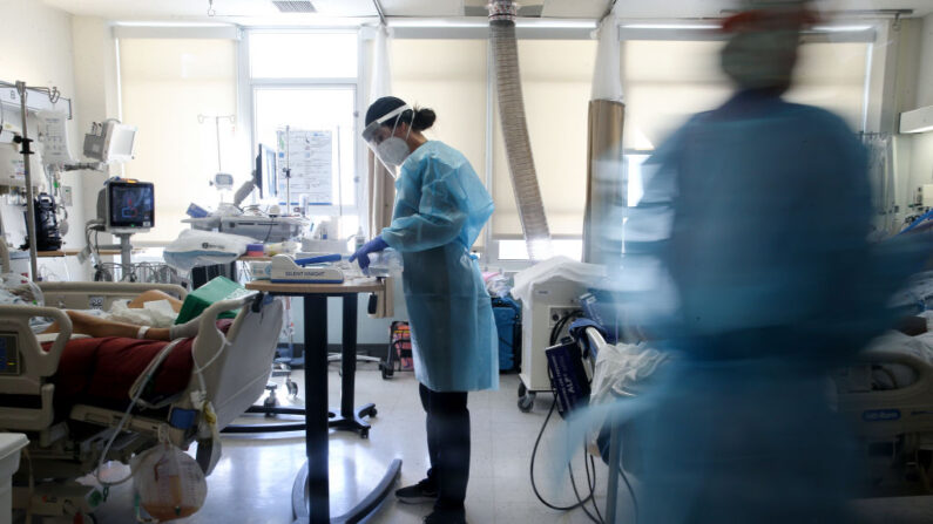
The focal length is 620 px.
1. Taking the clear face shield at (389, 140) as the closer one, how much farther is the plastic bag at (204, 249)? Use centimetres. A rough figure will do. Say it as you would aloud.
eighty-eight centimetres
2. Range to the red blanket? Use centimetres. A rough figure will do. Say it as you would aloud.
two hundred twenty-one centimetres
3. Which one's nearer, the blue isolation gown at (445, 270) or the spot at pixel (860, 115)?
the spot at pixel (860, 115)
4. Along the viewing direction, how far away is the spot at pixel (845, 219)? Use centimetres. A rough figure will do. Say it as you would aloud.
one hundred twenty-six centimetres
